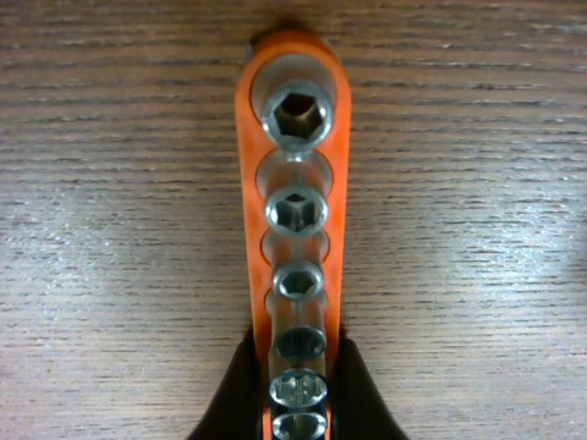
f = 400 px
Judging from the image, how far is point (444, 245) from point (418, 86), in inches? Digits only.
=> 1.3
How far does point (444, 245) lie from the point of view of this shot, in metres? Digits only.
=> 0.081
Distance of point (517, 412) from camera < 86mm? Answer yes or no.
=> No.
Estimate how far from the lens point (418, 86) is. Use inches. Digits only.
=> 2.5
